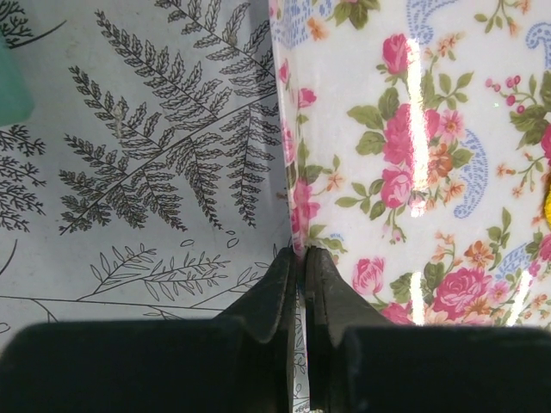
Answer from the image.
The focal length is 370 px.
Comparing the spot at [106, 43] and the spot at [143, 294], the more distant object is the spot at [143, 294].
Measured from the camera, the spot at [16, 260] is 133 mm away.
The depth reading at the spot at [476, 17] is 130 mm.
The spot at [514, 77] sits 141 mm from the camera.
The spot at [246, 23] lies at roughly 121 mm from the camera.
